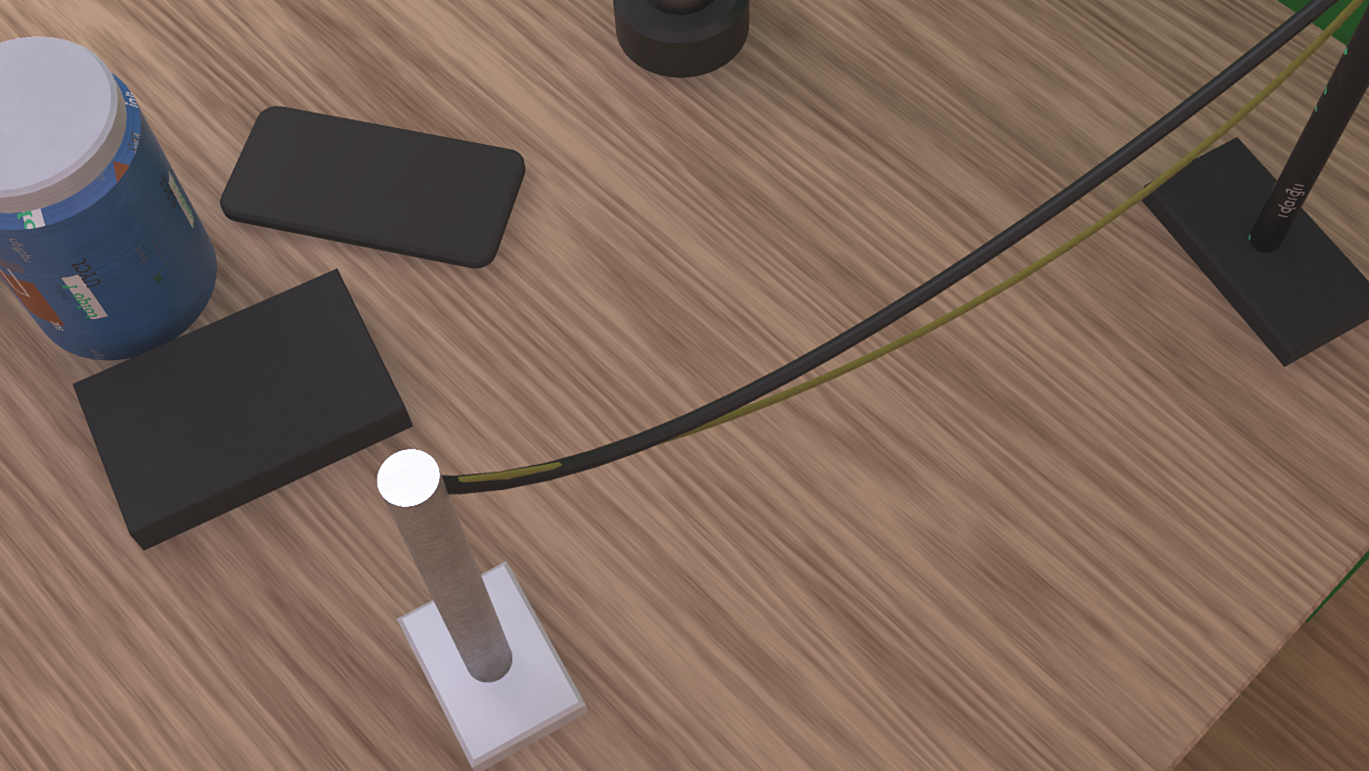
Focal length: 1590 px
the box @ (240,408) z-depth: 71.6 centimetres
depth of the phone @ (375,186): 78.5 centimetres
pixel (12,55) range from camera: 66.5 centimetres
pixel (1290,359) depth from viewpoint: 72.5 centimetres
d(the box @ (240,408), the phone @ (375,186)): 13.7 centimetres
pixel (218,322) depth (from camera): 73.8 centimetres
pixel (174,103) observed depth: 82.3 centimetres
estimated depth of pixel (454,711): 65.4 centimetres
